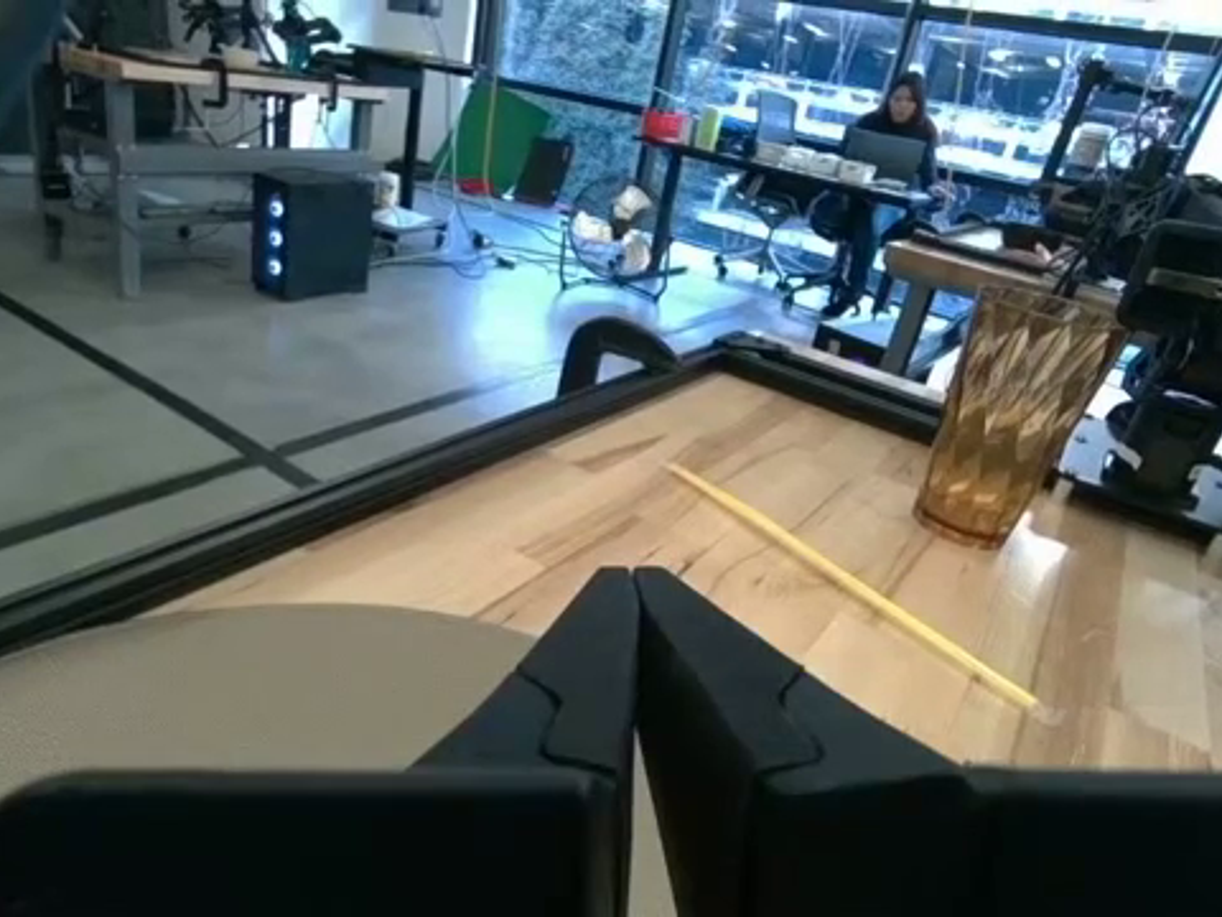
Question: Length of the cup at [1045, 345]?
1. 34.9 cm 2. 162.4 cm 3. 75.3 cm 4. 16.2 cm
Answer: 4

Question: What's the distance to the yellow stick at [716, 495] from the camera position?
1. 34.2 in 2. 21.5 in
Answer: 2

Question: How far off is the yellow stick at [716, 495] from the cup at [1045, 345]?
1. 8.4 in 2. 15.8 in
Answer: 1

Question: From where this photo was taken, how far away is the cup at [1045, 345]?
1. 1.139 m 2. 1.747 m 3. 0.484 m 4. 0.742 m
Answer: 3

